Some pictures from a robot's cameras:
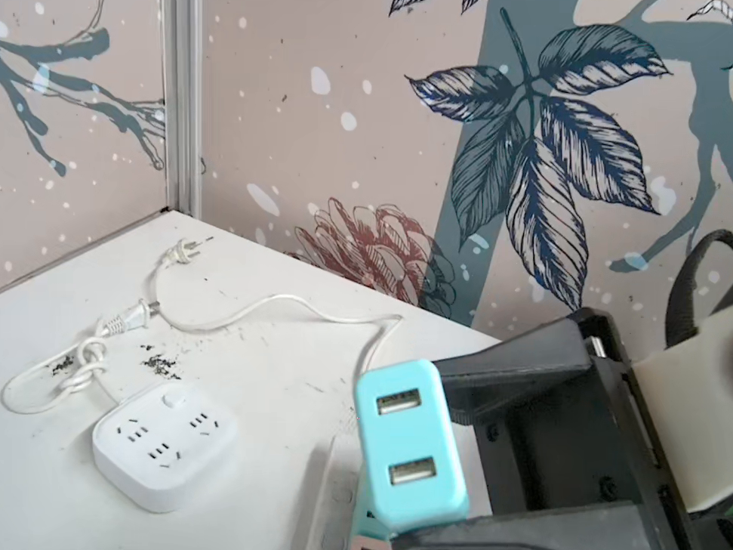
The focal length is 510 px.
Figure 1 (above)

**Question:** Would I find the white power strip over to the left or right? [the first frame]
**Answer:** left

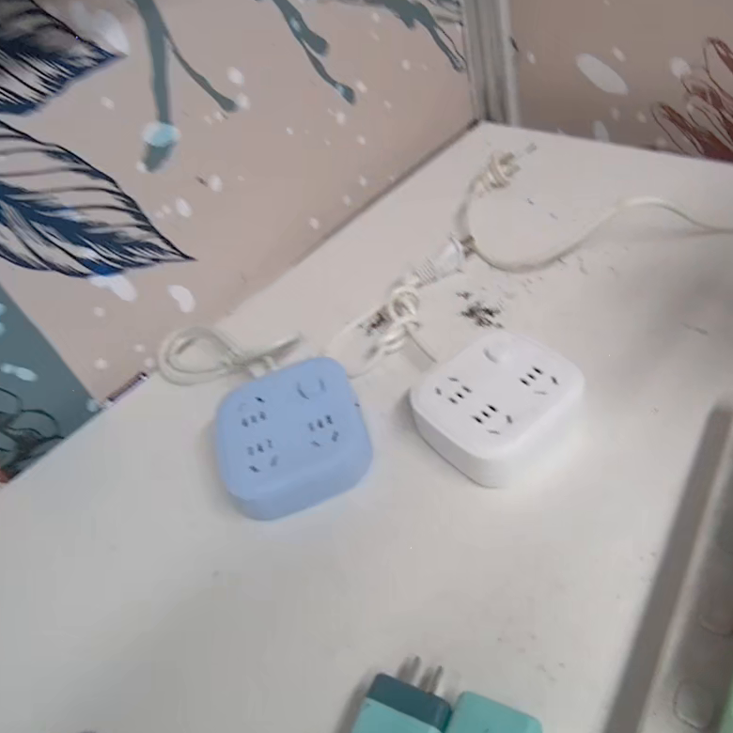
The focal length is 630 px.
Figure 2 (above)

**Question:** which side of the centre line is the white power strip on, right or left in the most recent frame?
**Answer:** right

